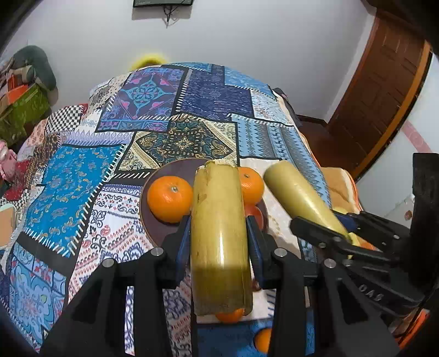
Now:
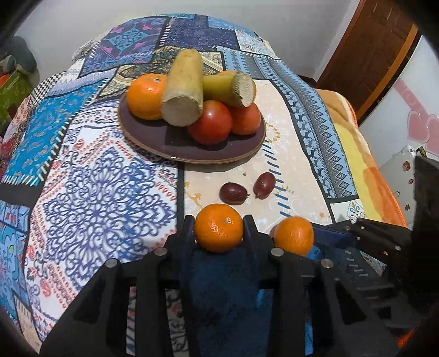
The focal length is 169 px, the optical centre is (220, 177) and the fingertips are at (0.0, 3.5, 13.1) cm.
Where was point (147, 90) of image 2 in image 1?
[168, 203]
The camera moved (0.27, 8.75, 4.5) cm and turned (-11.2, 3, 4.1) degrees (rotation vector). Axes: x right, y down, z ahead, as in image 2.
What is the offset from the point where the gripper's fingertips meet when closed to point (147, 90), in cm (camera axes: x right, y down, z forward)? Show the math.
Same point in image 1: (168, 203)
Lens distortion: too large to triangulate
Estimated depth: about 14.8 cm
Right of the camera: about -7.6 cm
Down from the camera: about -9.0 cm
From the fingertips = (right, down, depth) - fingertips = (-7.6, -9.0, 14.8) - (0.0, 3.5, 13.1) = (-7.6, -12.5, 1.7) cm
Between the fingers? no
